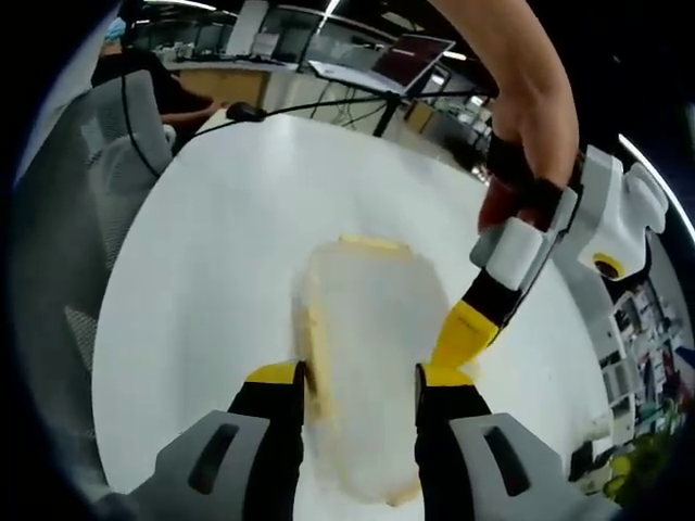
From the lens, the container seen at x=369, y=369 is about nineteen centimetres away.
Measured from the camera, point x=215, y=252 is nineteen centimetres away.
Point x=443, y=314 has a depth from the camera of twenty-six centimetres.
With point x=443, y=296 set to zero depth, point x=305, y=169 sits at six centimetres.
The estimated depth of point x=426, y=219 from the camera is thirty-nine centimetres.
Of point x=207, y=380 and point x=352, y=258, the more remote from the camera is point x=352, y=258.
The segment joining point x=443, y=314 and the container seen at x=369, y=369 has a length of twelve centimetres.
